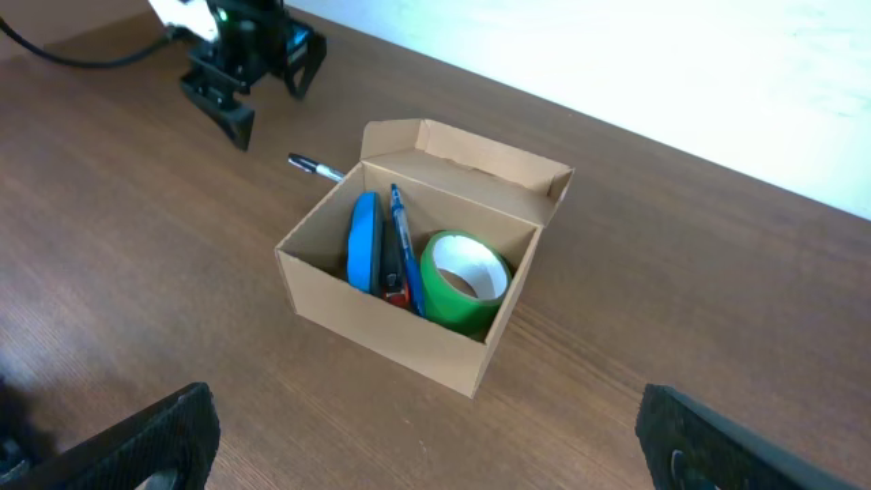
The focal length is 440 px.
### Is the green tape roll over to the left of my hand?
no

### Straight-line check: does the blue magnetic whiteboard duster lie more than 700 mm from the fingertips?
no

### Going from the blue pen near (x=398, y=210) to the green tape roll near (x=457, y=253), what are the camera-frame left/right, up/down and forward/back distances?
right by 58 mm, then down by 42 mm, then forward by 14 mm

